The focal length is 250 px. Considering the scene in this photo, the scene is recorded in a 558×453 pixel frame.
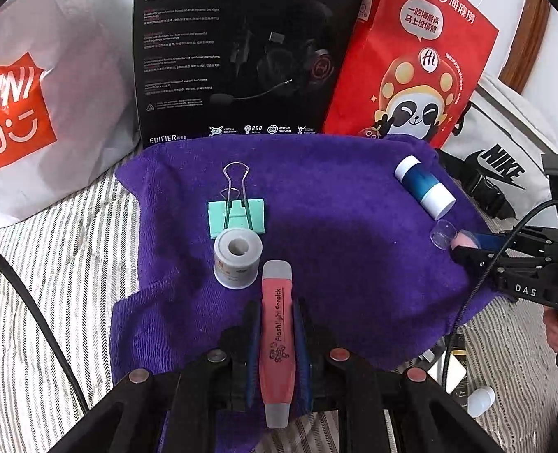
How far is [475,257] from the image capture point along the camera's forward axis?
0.610 feet

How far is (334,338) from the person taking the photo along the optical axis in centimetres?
8.6

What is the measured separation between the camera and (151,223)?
0.471ft

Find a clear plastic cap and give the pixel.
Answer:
(443, 234)

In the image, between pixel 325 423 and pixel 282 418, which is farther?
pixel 325 423

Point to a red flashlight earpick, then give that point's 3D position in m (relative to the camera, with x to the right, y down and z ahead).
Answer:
(278, 339), at (0.000, 0.051, 0.106)

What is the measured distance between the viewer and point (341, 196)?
23.8cm

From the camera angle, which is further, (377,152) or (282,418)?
(377,152)

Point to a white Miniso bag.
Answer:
[25,101]

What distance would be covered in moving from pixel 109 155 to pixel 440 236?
0.352 metres

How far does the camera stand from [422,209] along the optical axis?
25.5 centimetres

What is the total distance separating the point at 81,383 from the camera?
0.326 ft

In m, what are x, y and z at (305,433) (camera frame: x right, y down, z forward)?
(0.017, 0.122, 0.111)

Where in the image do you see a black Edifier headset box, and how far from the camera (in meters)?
(247,47), 0.186 meters

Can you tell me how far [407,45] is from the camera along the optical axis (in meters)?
0.198

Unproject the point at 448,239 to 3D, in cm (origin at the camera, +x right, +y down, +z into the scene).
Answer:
(18.3, 1.1, 22.9)

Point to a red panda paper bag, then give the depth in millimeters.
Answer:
[416,60], 214 millimeters

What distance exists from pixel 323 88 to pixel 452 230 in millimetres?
213

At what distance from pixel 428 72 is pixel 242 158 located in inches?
9.92

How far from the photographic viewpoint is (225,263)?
0.139 meters

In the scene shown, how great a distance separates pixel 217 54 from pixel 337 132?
0.163 meters

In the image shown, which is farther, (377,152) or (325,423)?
(377,152)

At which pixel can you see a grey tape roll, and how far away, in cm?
(238, 258), 14.3 cm
